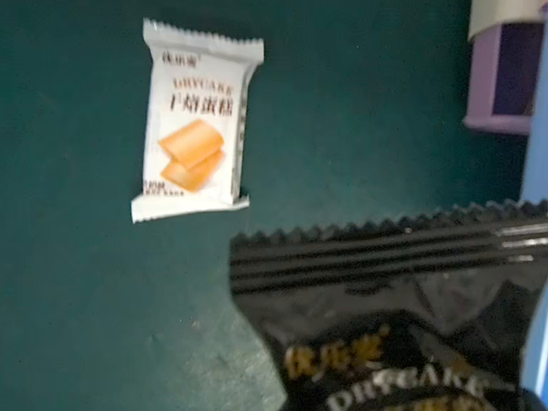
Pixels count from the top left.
**Judge whether the spot at (x=14, y=25) lies more than 58 centimeters away from the camera.**
no

**How far is the spot at (x=315, y=11) from me, looking through this camera?**
23.7 centimeters

**Judging by depth only, is the spot at (x=189, y=324) nearer to the viewer than the spot at (x=311, y=406)?**
no

